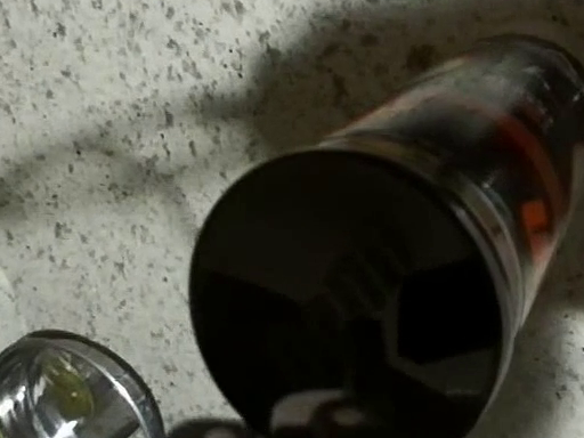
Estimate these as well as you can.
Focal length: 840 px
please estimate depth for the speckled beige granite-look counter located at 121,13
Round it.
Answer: Roughly 0.46m.
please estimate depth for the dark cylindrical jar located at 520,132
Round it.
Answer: Roughly 0.24m.
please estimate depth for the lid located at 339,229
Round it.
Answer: Roughly 0.18m.
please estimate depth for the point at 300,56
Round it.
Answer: Roughly 0.42m.
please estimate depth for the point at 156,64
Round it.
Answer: Roughly 0.46m.
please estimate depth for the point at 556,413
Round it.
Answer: Roughly 0.42m.
